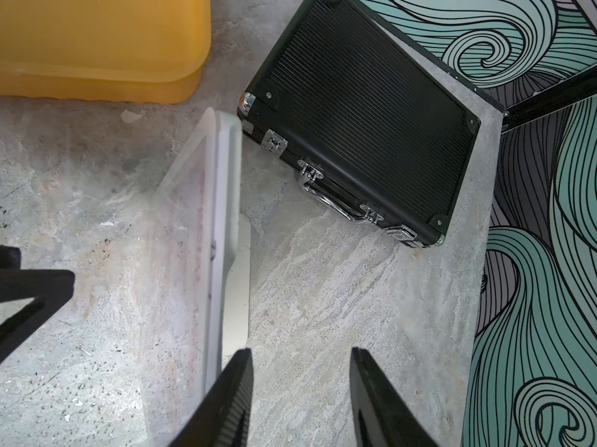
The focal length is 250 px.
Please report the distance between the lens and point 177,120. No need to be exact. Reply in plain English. From the viewpoint of this photo, point 177,120 is 29 cm away.
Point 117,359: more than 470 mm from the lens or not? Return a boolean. false
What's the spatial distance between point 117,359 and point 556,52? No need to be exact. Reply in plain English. The distance from point 117,359 to point 556,52 is 76 cm.
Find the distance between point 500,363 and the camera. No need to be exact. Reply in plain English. Seen from the camera, point 500,363 lies at a depth of 41 cm.
